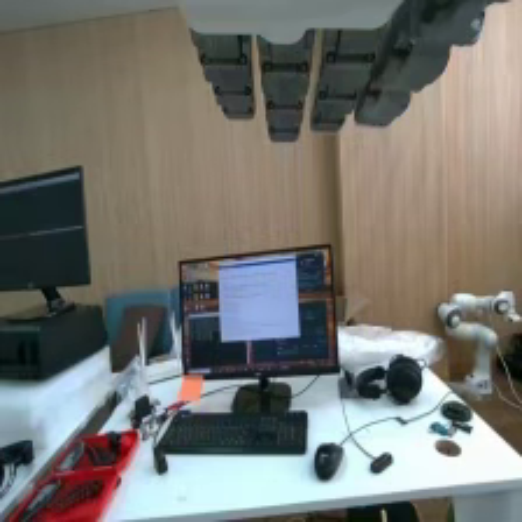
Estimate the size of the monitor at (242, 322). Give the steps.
True span ~ 53.1 cm
Edges: (183, 326), (334, 318)
Span in the image = sqrt((334 - 183)**2 + (326 - 318)**2) = 151 px
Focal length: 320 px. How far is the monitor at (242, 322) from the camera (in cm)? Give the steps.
Depth = focal length * true span / span in the image = 320 * 53.1 / 151 = 112.5 cm
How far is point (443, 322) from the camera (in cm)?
243.5
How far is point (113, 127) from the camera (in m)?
2.637
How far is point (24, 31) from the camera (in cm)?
258.8
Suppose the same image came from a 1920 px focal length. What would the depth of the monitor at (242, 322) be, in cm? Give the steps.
Depth = focal length * true span / span in the image = 1920 * 53.1 / 151 = 675.2 cm
